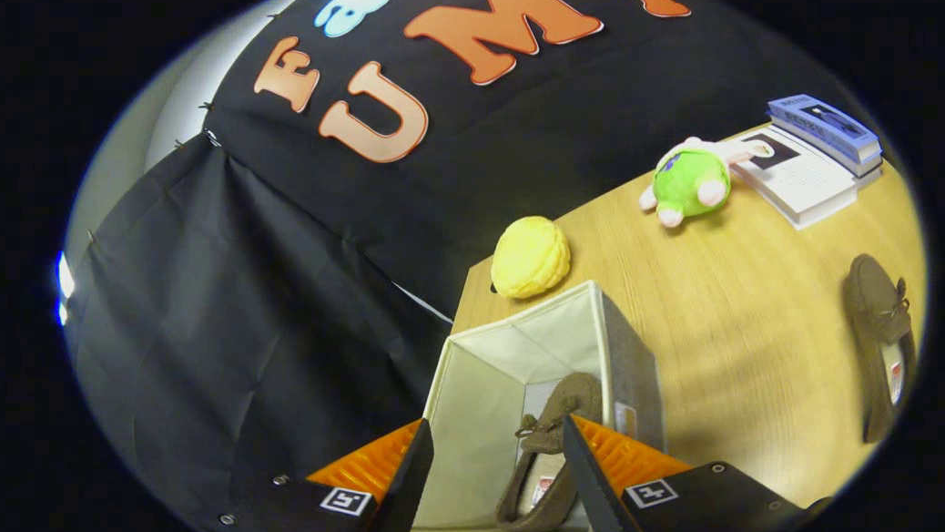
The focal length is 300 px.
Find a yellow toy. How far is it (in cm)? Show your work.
Pixel: (530, 257)
Edges: (492, 257), (571, 257)
Apparent size = 571 - 492 = 79 px
Actual size ≈ 14.1 cm
Depth = focal length * actual size / apparent size = 300 * 14.1 / 79 = 53.5 cm
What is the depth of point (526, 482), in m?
0.289
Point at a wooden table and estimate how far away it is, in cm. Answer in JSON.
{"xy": [740, 323], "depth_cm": 25.9}
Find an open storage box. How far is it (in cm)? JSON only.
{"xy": [486, 387], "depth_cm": 36.0}
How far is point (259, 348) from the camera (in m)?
0.620
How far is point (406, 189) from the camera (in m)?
0.746
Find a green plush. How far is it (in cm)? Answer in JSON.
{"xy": [691, 182], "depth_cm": 31.2}
